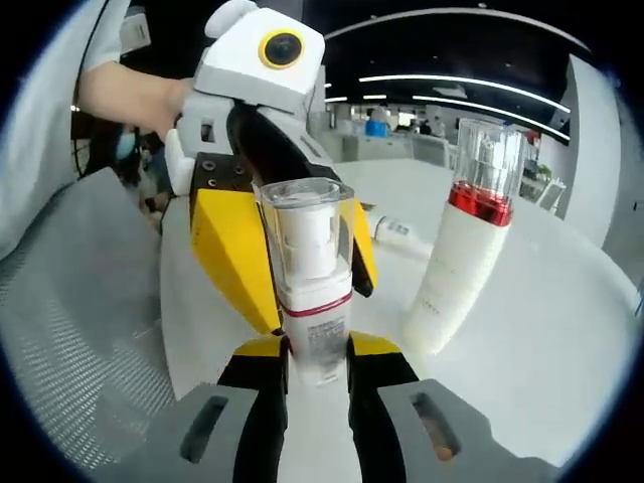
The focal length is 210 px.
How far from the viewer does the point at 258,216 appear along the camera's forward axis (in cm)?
7.3

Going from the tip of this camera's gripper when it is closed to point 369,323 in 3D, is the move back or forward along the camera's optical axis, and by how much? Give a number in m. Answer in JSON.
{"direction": "forward", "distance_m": 0.047}

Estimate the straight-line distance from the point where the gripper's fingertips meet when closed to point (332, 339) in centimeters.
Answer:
4.2

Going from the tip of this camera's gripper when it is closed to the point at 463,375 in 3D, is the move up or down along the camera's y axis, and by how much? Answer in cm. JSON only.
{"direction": "down", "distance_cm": 5.1}

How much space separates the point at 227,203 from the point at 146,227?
0.35 meters

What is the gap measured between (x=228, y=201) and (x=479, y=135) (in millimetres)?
119

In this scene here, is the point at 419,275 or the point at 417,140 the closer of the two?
the point at 419,275

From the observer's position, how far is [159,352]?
0.14m

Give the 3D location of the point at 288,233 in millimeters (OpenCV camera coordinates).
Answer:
(-10, -3, 67)

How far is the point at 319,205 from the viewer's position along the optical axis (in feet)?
0.20

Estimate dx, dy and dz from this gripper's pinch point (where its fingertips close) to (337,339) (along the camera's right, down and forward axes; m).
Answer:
(-0.003, -0.012, -0.038)

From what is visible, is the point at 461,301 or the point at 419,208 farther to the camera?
the point at 419,208

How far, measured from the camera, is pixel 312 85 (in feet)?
0.38

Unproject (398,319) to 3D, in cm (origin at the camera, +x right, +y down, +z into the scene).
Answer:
(7.3, 7.0, 17.6)

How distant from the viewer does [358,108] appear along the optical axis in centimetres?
451.7

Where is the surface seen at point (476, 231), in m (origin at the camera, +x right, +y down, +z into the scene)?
(0.079, -0.005, 0.085)

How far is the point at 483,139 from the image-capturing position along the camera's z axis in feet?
0.24

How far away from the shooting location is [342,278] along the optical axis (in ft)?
0.25

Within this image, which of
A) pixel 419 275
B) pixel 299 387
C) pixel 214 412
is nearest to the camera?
pixel 214 412

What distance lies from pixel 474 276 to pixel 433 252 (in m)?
0.03

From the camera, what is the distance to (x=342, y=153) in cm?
353.4

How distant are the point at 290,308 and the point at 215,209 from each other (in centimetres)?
4.5

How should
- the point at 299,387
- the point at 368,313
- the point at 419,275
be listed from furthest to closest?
1. the point at 419,275
2. the point at 368,313
3. the point at 299,387

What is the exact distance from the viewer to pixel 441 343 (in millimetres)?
129

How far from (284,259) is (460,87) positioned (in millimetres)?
5799

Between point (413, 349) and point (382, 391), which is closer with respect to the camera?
point (382, 391)

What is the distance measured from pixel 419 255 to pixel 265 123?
235 millimetres
